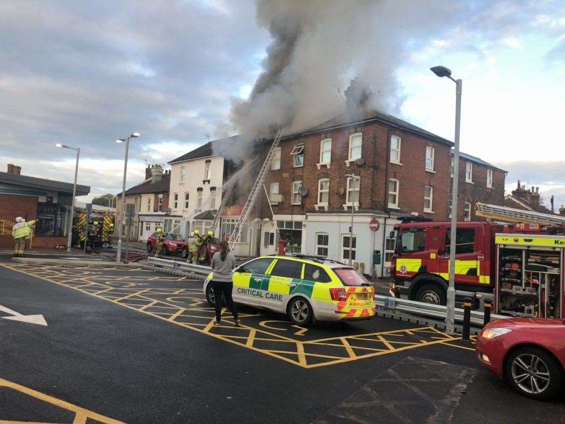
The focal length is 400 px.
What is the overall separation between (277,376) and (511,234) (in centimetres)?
700

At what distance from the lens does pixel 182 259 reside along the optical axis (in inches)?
905

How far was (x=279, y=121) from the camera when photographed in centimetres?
2645

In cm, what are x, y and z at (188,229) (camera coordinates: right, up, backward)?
(-798, -153, -3422)

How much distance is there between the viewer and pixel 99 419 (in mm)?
3766

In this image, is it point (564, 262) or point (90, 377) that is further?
point (564, 262)

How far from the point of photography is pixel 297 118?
25.9m

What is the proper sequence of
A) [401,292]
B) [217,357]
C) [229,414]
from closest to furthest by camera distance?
[229,414] < [217,357] < [401,292]

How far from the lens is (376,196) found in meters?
21.7

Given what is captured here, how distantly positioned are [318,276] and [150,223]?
35.8 metres

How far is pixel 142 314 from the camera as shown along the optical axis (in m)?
8.49

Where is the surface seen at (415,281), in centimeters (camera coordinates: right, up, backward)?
(363, -190, -1091)

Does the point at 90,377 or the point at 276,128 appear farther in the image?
the point at 276,128

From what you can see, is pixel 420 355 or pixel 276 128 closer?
pixel 420 355

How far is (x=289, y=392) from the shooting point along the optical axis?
4.74 metres

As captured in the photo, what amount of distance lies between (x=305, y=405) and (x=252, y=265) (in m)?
5.24

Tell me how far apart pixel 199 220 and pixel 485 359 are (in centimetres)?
2852

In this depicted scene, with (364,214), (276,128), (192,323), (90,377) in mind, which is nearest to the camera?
(90,377)

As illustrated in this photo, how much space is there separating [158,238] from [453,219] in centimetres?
1595

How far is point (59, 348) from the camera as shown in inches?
230

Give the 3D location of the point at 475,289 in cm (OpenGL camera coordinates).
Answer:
(483, -192, -1000)

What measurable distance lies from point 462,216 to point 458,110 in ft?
67.2

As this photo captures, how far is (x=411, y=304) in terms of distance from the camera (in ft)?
32.3
